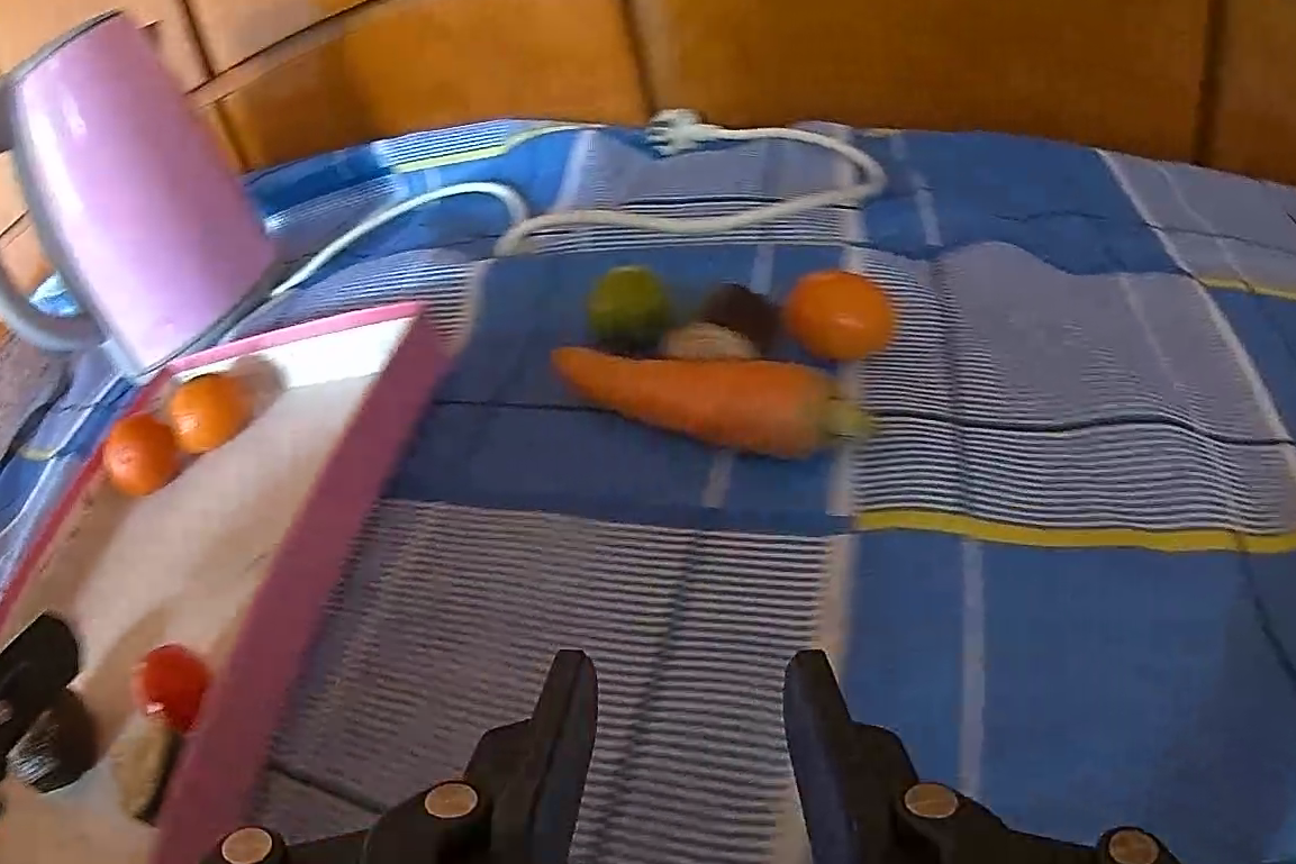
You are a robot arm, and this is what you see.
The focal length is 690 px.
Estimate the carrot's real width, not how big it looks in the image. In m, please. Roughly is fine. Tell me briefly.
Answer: Width-wise, the carrot comes in at 0.03 metres.
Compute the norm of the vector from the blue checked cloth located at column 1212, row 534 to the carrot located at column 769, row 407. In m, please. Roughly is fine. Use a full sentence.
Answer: The 3D distance between the blue checked cloth located at column 1212, row 534 and the carrot located at column 769, row 407 comes to 0.15 metres.
